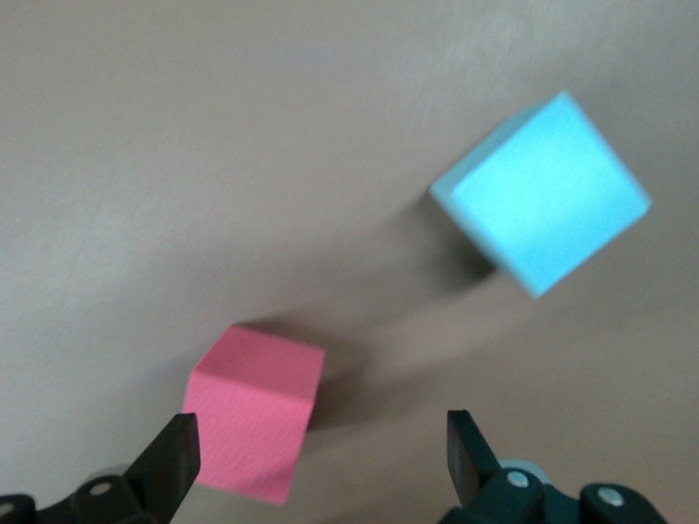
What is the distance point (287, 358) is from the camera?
234 mm

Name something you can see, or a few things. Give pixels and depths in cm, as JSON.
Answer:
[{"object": "red block", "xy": [256, 426], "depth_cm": 20.4}, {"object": "light-blue cube", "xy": [541, 191], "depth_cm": 17.2}]

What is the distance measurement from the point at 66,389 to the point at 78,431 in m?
0.031

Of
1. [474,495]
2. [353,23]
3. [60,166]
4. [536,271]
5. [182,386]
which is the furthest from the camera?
[182,386]

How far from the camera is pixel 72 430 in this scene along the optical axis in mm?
273

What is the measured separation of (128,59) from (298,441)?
0.216 metres

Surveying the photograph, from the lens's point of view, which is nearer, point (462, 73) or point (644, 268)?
point (462, 73)

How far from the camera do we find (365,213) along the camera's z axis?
235 millimetres

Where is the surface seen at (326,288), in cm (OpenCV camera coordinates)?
(-1.5, 1.4, 24.6)

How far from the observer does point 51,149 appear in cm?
23.2

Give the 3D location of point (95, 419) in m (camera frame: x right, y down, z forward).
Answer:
(-0.166, 0.101, 0.270)

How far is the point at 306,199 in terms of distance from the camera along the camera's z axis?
0.768ft

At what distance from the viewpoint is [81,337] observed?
0.844ft

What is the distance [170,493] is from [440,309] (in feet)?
0.544

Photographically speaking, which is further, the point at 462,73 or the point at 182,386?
the point at 182,386

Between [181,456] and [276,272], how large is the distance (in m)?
0.125

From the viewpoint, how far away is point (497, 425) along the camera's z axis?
0.862ft

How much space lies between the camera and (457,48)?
0.704ft
